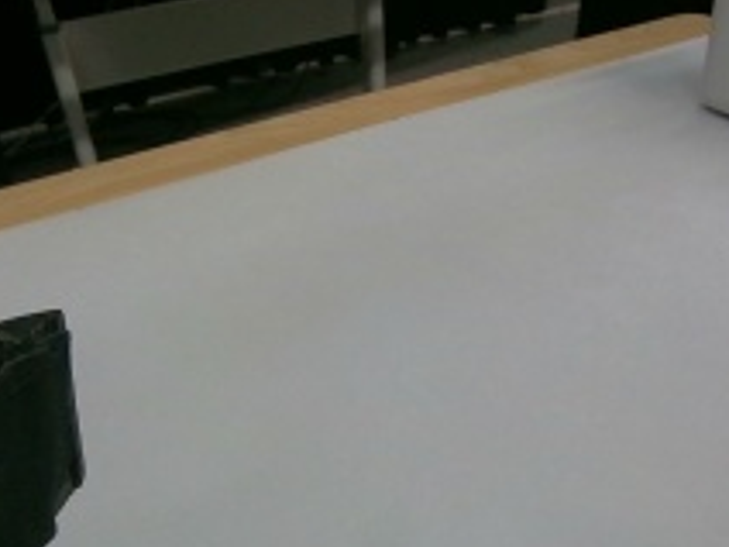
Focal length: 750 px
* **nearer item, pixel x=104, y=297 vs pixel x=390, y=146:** pixel x=104, y=297
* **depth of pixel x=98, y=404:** 276 mm
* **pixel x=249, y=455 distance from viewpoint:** 251 mm
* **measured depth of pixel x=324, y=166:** 431 mm
